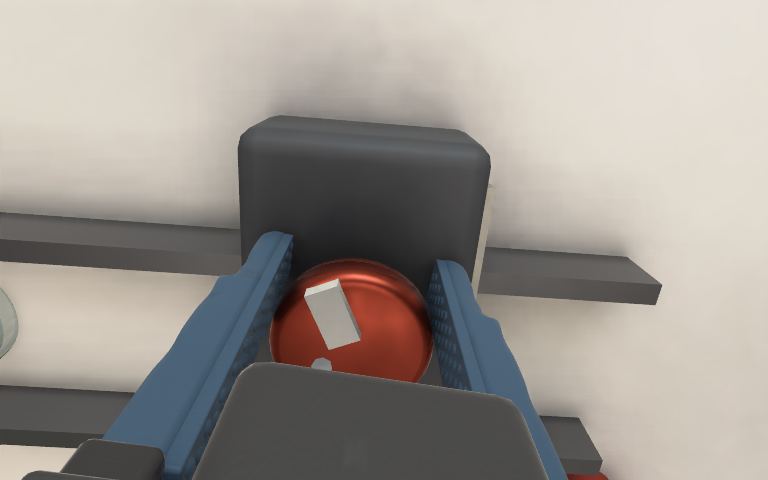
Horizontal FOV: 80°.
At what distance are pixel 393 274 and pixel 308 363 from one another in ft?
0.13

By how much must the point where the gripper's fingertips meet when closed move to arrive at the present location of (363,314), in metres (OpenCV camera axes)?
(0.002, 0.012, -0.031)

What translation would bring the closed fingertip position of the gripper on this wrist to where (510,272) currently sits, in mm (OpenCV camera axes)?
(62, 4, 26)

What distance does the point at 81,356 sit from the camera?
0.24m

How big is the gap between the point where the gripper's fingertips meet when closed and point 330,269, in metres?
0.03

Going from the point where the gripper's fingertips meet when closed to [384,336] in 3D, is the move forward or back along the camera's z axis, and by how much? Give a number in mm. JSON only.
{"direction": "back", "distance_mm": 29}

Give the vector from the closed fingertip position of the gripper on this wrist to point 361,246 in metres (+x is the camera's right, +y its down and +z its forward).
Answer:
(0.000, -0.008, -0.003)

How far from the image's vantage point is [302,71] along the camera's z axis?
190 mm

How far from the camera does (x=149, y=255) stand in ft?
0.61

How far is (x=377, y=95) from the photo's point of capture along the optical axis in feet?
0.64

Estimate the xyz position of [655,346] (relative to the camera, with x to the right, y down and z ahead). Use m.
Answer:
(0.144, 0.057, 0.242)

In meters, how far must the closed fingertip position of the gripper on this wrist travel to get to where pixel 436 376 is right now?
0.06

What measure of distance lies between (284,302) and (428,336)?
45 millimetres

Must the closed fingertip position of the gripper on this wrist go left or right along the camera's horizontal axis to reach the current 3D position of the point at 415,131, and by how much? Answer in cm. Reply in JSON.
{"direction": "right", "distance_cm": 2.0}

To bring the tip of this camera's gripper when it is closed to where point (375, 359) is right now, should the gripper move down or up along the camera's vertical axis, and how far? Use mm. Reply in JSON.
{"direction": "down", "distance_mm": 27}

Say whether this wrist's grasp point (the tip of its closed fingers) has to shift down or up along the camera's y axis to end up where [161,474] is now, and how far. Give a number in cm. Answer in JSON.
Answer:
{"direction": "down", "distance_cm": 2.6}

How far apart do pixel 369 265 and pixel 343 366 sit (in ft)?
0.11

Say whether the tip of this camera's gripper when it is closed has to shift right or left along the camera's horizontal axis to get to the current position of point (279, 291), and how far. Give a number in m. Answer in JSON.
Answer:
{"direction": "left", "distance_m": 0.025}

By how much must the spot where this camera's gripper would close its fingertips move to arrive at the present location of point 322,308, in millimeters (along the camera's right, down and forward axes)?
(-10, 10, -37)

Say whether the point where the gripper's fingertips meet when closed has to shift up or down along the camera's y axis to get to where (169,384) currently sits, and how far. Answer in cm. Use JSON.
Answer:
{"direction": "down", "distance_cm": 1.7}
